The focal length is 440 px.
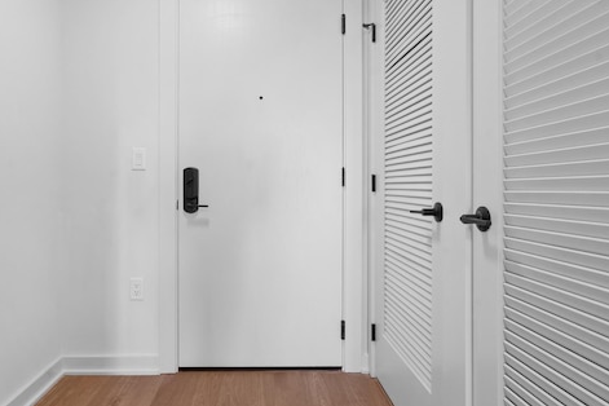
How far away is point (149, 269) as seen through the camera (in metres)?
2.33

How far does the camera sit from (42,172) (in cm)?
207

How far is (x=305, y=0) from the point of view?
93.3 inches

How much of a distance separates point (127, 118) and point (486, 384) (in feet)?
6.63

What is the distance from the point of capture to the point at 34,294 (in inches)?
79.8

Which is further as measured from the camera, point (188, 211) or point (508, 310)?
point (188, 211)

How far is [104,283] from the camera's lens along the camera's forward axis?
2.30 metres

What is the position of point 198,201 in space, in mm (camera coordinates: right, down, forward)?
(-578, -12, 2335)

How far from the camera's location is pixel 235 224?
93.4 inches

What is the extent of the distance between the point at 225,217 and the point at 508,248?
5.06 feet

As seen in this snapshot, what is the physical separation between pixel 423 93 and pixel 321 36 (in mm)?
906

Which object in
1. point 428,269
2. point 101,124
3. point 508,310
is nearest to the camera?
point 508,310

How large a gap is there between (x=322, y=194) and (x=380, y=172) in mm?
345

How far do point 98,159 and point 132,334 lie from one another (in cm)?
96

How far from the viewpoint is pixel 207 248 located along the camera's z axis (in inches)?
92.8

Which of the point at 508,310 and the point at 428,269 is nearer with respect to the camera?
the point at 508,310

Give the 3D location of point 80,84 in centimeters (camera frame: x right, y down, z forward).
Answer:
(-122, -64, 226)

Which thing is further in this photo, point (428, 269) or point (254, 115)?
point (254, 115)

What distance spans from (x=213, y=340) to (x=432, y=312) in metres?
1.27

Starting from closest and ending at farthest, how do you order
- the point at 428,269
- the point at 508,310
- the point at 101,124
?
the point at 508,310 → the point at 428,269 → the point at 101,124

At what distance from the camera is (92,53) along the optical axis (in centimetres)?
226

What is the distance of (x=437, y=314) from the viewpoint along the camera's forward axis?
155cm

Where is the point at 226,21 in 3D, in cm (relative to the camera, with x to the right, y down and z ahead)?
(-43, -100, 233)
